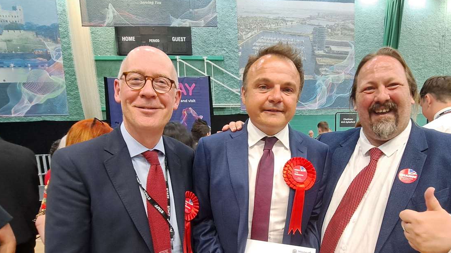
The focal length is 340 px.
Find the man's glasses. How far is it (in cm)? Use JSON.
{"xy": [142, 79], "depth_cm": 93.3}
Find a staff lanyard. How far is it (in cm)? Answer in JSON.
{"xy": [156, 204], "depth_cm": 94.9}
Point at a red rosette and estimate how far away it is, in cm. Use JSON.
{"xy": [299, 184], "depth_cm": 102.9}
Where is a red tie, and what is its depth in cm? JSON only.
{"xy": [159, 226], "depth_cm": 94.6}
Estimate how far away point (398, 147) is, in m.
1.000
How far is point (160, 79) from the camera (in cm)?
94.4
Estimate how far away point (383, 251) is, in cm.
92.2
